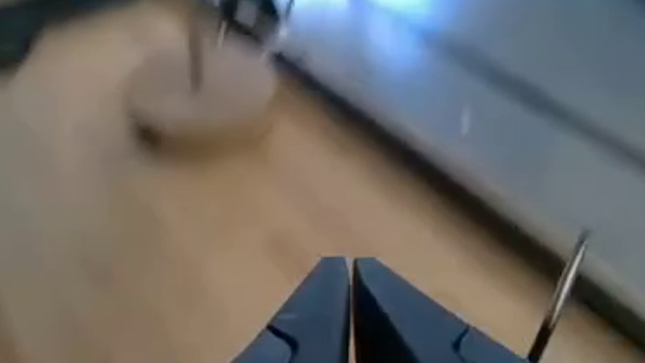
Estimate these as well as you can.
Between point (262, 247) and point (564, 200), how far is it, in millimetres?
1453 millimetres
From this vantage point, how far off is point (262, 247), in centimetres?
42.5 centimetres
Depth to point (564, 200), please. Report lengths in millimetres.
1668 millimetres
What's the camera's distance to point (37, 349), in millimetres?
357 millimetres
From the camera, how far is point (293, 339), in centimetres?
7.1 centimetres
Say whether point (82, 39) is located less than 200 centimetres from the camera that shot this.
yes
